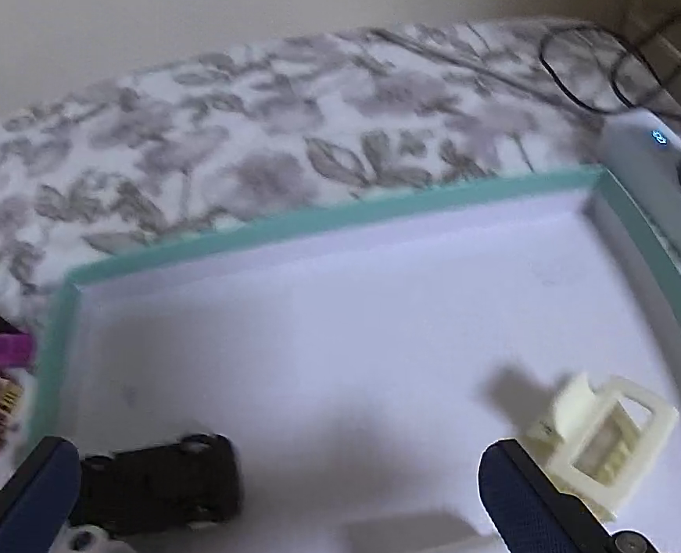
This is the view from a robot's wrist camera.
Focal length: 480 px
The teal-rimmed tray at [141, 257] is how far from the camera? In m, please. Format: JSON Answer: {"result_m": 0.222}
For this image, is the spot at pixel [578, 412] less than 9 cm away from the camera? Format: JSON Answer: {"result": false}
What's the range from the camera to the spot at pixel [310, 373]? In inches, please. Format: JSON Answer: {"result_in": 8.0}
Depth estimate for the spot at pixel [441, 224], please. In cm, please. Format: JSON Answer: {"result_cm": 23.8}
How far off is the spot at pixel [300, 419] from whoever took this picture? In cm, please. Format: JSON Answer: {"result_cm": 19.1}
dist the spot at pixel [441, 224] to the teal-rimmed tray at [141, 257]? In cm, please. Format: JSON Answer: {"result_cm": 15.0}
